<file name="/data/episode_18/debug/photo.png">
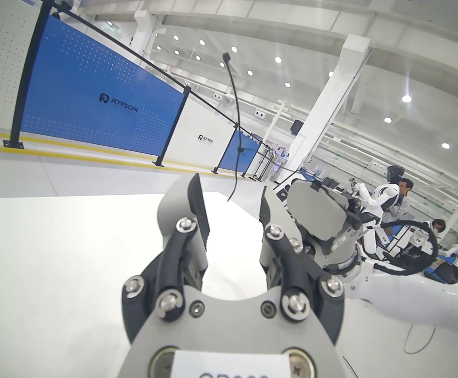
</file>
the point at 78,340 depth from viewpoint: 0.6ft
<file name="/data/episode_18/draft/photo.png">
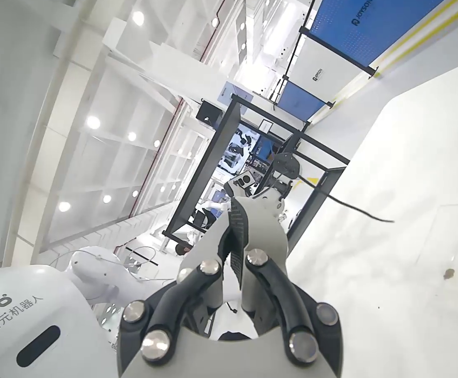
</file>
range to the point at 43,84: 8.5ft
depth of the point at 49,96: 8.3ft
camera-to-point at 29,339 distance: 0.9ft
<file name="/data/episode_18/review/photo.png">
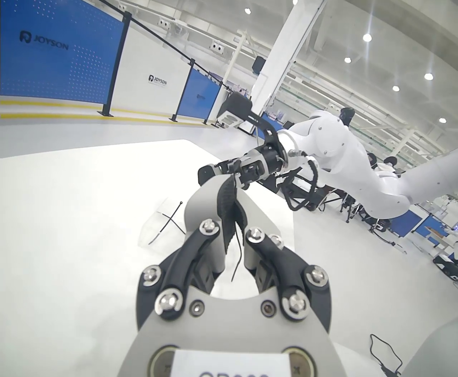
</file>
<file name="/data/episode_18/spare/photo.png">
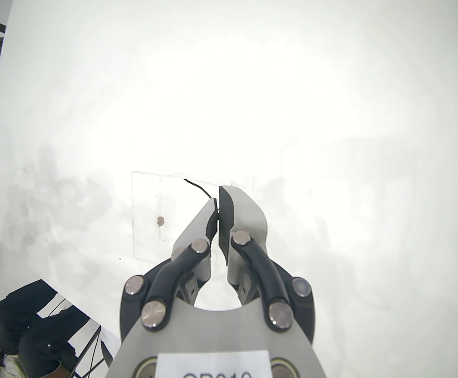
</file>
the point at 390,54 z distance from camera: 0.4ft
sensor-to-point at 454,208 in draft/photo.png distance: 0.7ft
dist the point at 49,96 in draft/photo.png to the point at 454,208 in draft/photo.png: 12.0ft
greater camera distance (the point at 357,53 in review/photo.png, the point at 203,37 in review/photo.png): the point at 203,37 in review/photo.png
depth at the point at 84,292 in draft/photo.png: 1.6ft
